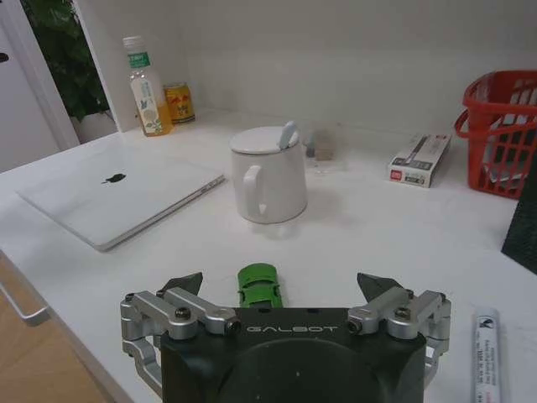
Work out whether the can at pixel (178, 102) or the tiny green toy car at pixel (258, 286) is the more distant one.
the can
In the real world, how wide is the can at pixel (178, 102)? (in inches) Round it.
2 inches
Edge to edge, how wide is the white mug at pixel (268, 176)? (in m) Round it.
0.09 meters
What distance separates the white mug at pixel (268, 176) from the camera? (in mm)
357 millimeters
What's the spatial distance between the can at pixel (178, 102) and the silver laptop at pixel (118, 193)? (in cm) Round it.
34 centimeters
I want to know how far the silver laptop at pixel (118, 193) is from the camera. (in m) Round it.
0.48 meters
